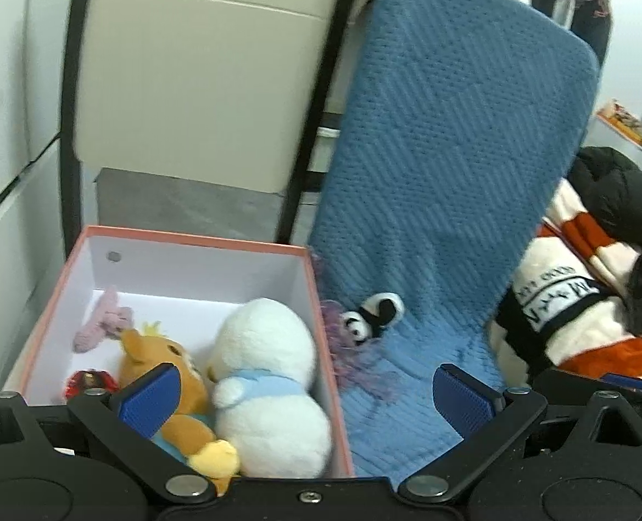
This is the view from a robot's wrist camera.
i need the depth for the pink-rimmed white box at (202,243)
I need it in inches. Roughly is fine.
21 inches
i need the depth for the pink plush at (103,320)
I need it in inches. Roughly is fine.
20 inches
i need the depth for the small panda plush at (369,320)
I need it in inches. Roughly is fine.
24 inches
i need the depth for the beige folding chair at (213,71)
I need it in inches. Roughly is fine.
18 inches
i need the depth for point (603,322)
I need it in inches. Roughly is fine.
21 inches
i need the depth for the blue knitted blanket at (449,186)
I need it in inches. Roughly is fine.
22 inches
